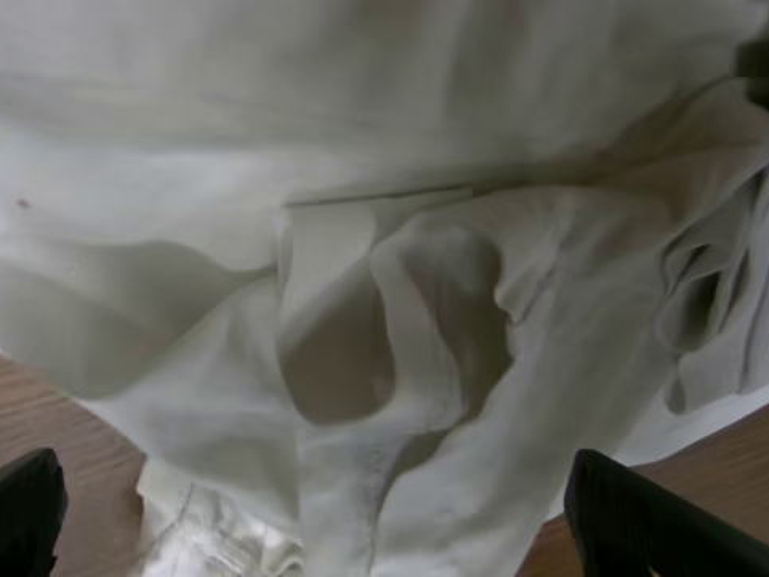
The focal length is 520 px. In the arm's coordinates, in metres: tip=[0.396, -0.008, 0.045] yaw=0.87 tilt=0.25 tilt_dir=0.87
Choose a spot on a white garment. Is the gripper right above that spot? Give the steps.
White garment: pixel (114, 173)
Spot straight below the gripper: (293, 407)
Offset right in the image ≈ -0.033 m
Offset up in the image ≈ 0.045 m
Image right, in the arm's axes = (cos(yaw), sin(yaw)) = (cos(0.87), sin(0.87)) = (0.645, 0.764)
Image up, in the arm's axes = (-sin(yaw), cos(yaw)) = (-0.764, 0.645)
Move = offset right · image right + offset up · image up = -0.033 · (0.645, 0.764) + 0.045 · (-0.764, 0.645) = (-0.056, 0.004) m
Goal = tip + move = (0.396, -0.008) + (-0.056, 0.004) = (0.340, -0.004) m
Length of the move = √((-0.056)² + 0.004²) = 0.056 m
Lined up (within 0.02 m)? 0.056 ≥ 0.02, so no
